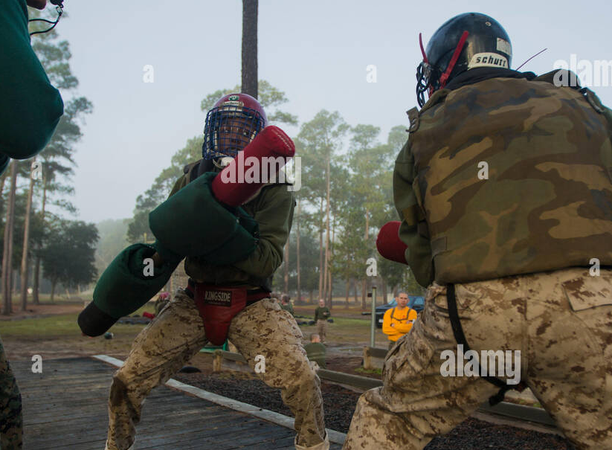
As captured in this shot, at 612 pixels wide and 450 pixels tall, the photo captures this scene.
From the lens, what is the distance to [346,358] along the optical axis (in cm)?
1241

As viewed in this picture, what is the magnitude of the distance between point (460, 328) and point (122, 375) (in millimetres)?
2111

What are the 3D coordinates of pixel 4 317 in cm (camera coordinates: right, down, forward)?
(-1685, 516, 2676)

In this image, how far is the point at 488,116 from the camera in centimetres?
206

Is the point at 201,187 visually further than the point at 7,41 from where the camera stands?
Yes

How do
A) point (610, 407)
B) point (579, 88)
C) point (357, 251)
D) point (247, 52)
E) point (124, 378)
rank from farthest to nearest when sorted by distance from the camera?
1. point (357, 251)
2. point (247, 52)
3. point (124, 378)
4. point (579, 88)
5. point (610, 407)

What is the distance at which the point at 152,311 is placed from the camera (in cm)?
2254

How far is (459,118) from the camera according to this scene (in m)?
2.13

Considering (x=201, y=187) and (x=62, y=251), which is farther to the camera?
(x=62, y=251)

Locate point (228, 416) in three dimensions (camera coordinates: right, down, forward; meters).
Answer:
(-0.70, 1.70, 4.50)

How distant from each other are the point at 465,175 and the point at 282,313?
1.77m

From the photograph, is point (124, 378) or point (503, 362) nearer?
point (503, 362)

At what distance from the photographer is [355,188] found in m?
43.1

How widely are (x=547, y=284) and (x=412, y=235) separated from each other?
2.16ft

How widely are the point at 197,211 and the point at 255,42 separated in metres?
6.96

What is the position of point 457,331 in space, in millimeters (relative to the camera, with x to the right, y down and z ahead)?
(579, 408, 2011)

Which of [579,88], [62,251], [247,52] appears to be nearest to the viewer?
[579,88]

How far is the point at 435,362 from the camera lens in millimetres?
2102

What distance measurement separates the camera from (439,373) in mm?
2109

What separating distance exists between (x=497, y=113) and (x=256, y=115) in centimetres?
198

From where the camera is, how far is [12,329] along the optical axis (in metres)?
19.1

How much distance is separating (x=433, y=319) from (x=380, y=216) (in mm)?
35729

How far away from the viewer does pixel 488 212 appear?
6.50ft
